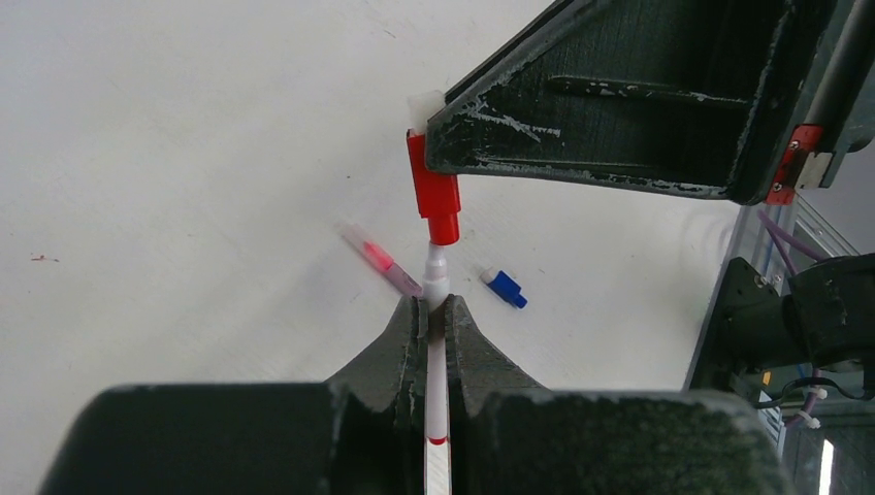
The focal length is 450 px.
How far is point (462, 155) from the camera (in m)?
0.120
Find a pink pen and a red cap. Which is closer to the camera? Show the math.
Pink pen: at (354, 234), depth ≈ 32.7 cm
Red cap: at (435, 186), depth ≈ 12.6 cm
Compare the depths: 12.6 < 32.7
Closer: red cap
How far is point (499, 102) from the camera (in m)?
0.116
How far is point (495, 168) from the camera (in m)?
0.122
